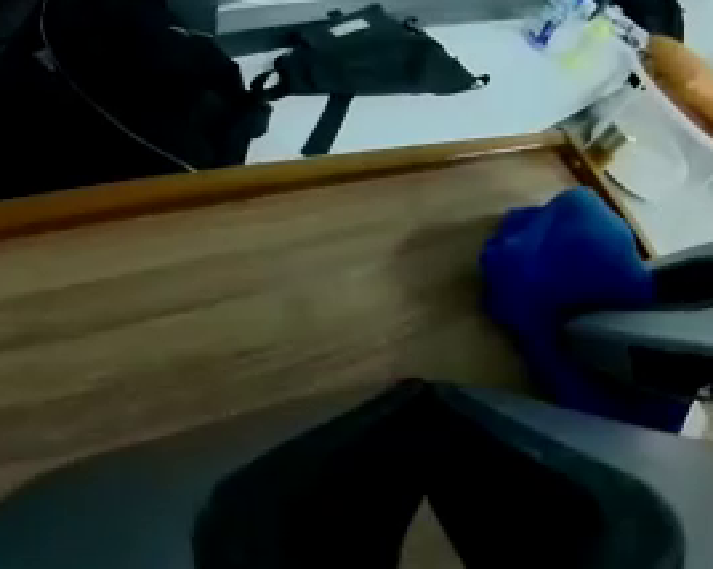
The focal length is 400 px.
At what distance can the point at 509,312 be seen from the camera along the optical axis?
19.0cm

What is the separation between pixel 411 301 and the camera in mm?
192

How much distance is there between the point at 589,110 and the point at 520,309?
73.29 inches

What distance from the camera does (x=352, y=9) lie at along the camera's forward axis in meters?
0.67

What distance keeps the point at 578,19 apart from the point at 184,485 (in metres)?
1.28

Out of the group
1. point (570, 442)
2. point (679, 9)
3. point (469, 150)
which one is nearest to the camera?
point (570, 442)

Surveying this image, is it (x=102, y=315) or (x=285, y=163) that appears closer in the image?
(x=102, y=315)

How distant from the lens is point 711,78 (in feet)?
3.10

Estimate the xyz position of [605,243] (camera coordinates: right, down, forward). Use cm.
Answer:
(11.5, -1.5, 16.5)

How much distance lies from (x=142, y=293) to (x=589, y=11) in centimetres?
125.3

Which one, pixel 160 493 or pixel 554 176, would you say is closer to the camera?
pixel 160 493

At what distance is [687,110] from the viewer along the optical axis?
3.278 feet

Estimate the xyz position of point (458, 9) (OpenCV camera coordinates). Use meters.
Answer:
(0.257, -0.717, 0.865)

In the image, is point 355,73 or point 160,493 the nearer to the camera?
point 160,493

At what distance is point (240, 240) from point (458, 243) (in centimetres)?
11.1

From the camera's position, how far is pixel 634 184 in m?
1.41

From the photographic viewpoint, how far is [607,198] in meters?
0.24

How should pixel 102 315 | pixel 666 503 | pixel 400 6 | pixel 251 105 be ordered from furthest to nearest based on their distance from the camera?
pixel 400 6, pixel 251 105, pixel 102 315, pixel 666 503

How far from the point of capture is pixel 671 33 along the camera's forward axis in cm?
126.4

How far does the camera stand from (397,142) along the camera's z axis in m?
0.64

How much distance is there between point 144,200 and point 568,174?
0.27 metres

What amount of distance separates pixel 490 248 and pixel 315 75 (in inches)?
21.12

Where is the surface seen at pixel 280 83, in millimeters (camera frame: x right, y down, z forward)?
(-129, -315, 589)
